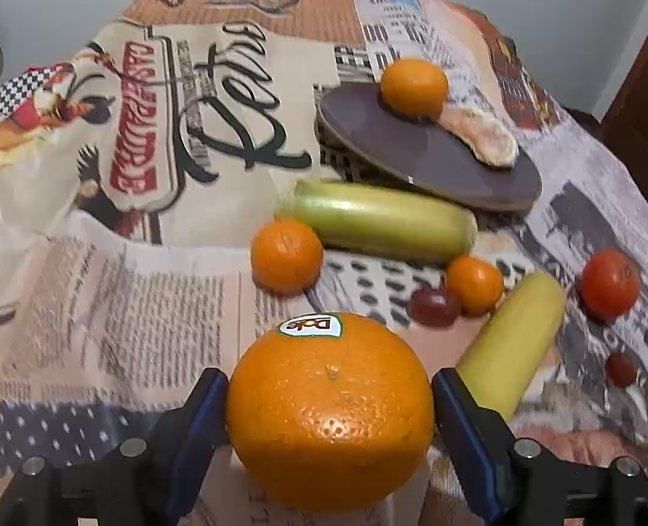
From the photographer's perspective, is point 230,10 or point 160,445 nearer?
point 160,445

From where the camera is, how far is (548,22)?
3.989ft

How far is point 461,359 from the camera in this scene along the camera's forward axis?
0.556ft

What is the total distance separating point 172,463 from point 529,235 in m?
0.266

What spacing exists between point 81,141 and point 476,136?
0.329 meters

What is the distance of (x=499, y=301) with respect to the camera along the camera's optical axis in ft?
0.666

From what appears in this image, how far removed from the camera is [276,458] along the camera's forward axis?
0.091m

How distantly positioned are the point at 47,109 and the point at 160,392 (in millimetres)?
245

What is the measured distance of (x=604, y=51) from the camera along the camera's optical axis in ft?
4.380

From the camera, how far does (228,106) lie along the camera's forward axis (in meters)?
0.285

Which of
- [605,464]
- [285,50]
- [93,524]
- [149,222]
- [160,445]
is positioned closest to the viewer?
[160,445]

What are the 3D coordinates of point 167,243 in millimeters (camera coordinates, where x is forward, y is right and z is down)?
(206, -92, -12)

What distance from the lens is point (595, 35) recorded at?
1253 millimetres

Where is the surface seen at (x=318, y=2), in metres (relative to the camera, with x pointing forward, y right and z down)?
(0.466, -0.010, -0.400)

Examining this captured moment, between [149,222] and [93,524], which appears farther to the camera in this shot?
[149,222]

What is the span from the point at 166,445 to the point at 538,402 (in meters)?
0.179

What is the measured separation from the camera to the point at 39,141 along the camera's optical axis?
0.204m

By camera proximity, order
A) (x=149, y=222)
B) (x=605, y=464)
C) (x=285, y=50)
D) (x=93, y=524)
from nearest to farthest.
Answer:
(x=93, y=524) < (x=605, y=464) < (x=149, y=222) < (x=285, y=50)

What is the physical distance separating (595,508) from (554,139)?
1.349 ft

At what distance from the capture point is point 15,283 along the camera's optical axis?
0.180 m

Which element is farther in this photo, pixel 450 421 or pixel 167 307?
pixel 167 307

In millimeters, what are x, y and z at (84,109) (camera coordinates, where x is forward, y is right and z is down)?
(246, -202, -132)

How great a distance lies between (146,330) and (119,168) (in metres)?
0.127
